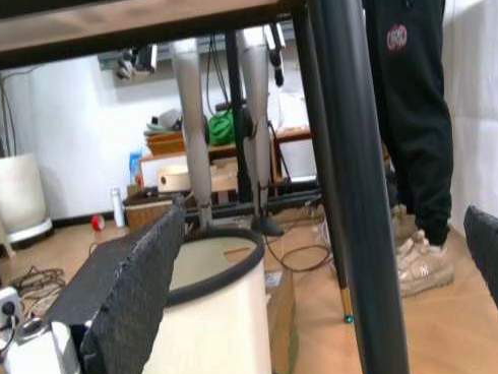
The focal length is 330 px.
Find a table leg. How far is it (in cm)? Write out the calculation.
Position in the image: (366, 178)
Endpoints: (339, 199), (386, 193)
Size in the image = √((386 - 339)² + (199 - 193)²) = 47 px
True size ≈ 4.6 cm
Distance = focal length · true size / size in the image = 330 · 4.6 / 47 = 32.3 cm
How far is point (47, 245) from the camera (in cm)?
238.1
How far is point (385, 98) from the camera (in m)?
1.19
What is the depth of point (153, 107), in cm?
259.0
